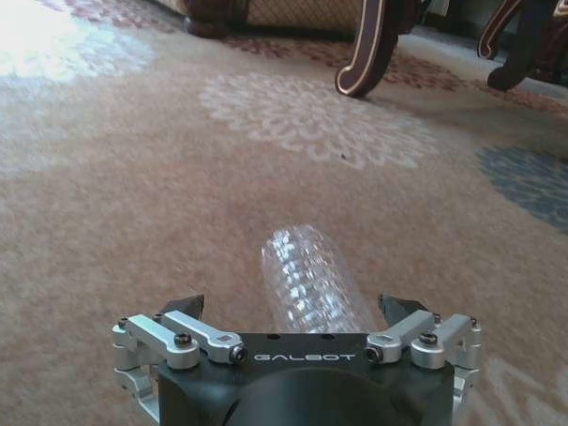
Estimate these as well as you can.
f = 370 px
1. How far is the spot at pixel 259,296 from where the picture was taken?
From the viewpoint of this photo, the spot at pixel 259,296 is 29.2 cm away.
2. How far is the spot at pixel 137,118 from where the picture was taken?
From the viewpoint of this photo, the spot at pixel 137,118 is 52.5 cm away.
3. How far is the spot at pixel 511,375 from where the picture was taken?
From the viewpoint of this photo, the spot at pixel 511,375 is 27.5 cm away.
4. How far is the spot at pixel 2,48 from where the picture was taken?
From the viewpoint of this photo, the spot at pixel 2,48 is 67.2 cm away.
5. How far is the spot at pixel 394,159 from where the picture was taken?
From the viewpoint of this photo, the spot at pixel 394,159 is 57.2 cm away.
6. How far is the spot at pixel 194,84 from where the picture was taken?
From the viewpoint of this photo, the spot at pixel 194,84 is 69.2 cm away.
